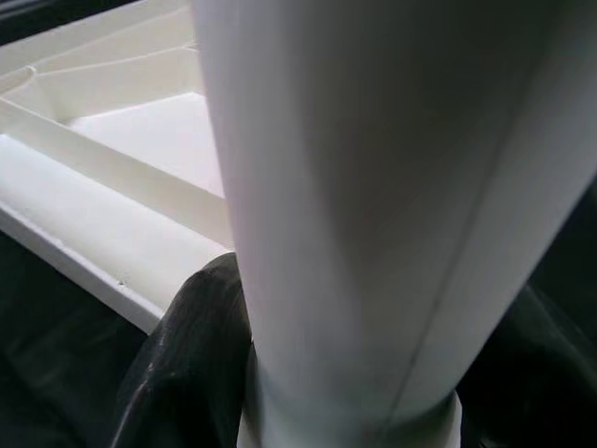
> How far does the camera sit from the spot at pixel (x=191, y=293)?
I'd say 6.9cm.
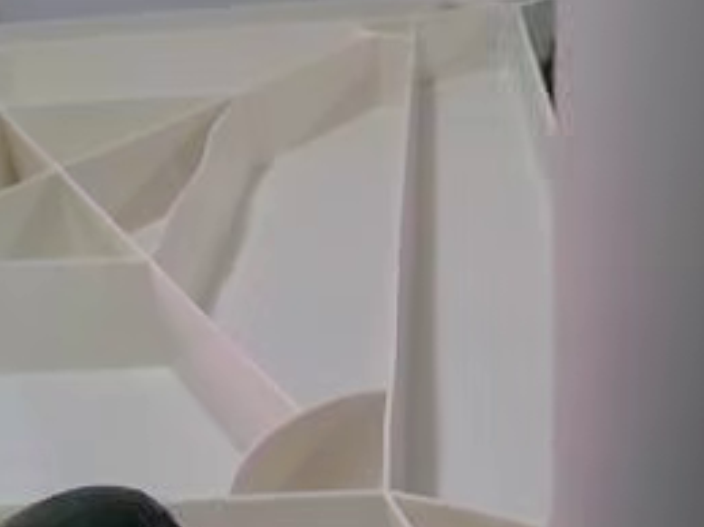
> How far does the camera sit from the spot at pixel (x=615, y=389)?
I'd say 12.5cm.
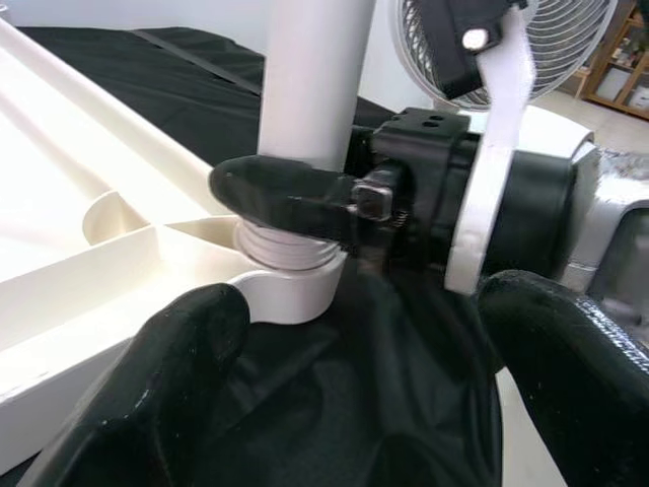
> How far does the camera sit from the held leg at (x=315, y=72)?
I'd say 13.3cm.
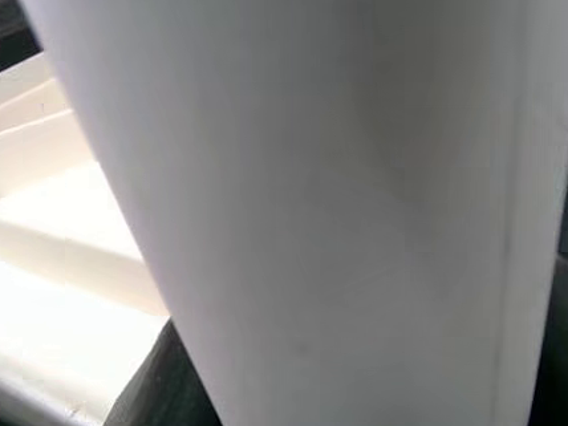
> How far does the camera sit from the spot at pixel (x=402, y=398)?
I'd say 5.2cm.
